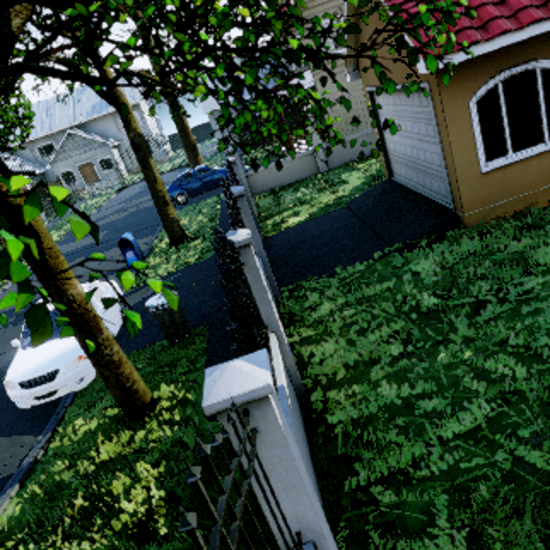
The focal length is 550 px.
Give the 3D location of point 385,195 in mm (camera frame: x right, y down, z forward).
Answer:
(3000, -2076, 14842)

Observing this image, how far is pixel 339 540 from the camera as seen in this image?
15.5 ft

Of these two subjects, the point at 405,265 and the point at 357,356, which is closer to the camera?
the point at 357,356

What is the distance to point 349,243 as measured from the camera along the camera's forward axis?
1306 centimetres

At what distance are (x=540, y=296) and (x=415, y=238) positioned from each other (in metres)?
3.99

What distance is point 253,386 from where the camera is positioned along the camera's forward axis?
3.20 meters

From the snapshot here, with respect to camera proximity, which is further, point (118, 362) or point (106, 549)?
point (118, 362)

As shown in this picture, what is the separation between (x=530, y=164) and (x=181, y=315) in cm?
743

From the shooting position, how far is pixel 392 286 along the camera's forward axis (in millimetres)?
9716

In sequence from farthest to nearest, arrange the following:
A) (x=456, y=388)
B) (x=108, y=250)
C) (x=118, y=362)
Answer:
1. (x=108, y=250)
2. (x=118, y=362)
3. (x=456, y=388)

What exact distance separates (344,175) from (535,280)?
13.6 m

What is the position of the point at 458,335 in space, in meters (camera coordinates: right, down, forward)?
(2.68, 0.90, 7.76)

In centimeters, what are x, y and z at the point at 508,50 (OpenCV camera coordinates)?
(421, -399, 1005)

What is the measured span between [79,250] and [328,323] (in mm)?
20506

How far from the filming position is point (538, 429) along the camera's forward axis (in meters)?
5.17

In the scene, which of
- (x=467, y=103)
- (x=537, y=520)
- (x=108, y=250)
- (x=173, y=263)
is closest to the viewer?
(x=537, y=520)

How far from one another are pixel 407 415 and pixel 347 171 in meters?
15.9

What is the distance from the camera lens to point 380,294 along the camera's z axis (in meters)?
9.78

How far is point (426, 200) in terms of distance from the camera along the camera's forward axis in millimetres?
12760

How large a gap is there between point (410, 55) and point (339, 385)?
4.60 metres

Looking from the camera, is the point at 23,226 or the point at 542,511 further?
the point at 23,226

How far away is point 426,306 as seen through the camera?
29.0 feet

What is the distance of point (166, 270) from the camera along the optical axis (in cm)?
1706
